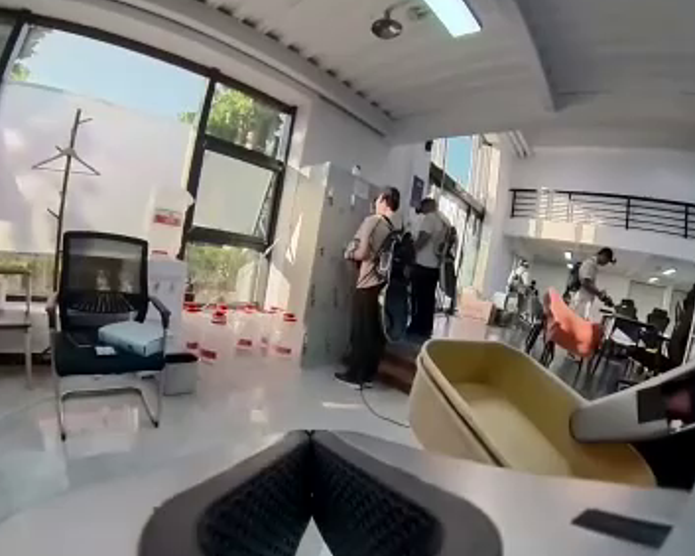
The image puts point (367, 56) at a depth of 7 feet.
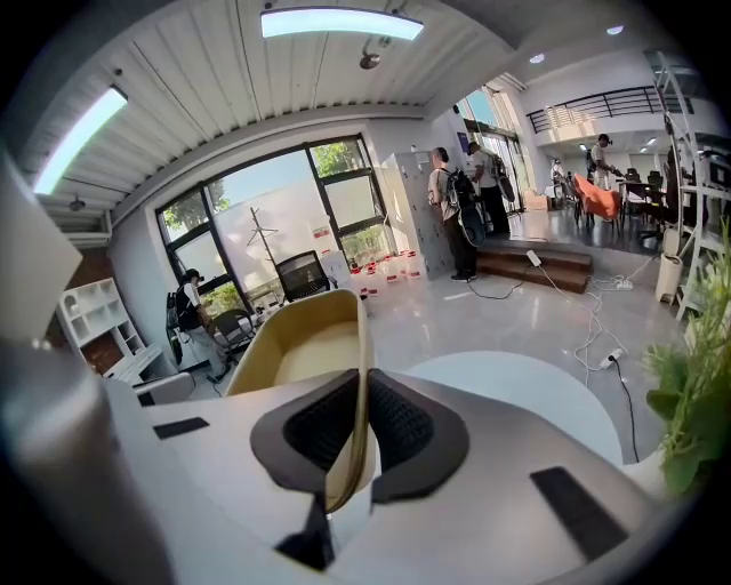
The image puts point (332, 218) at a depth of 8 feet.
